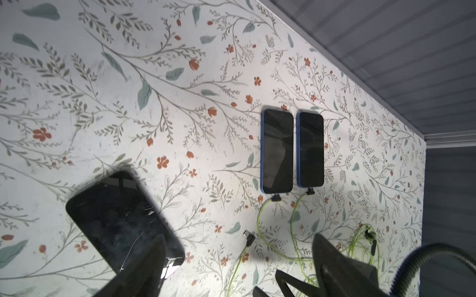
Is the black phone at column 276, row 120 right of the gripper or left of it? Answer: Right
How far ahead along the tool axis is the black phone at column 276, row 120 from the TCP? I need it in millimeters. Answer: 240 millimetres
